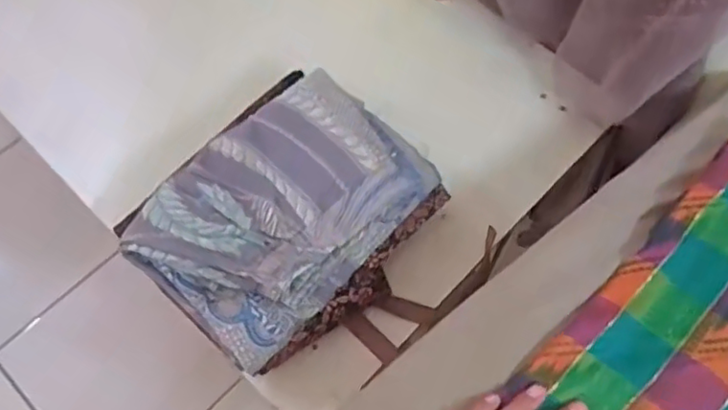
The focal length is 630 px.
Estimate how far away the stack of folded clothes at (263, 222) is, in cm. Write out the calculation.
Endpoints: (187, 317), (392, 129)
Actual span ≈ 25.6 cm
Span in pixels = √((392 - 187)² + (317 - 129)²) = 278 px
Distance = focal length × actual span / span in pixels = 630 × 25.6 / 278 = 58.0 cm
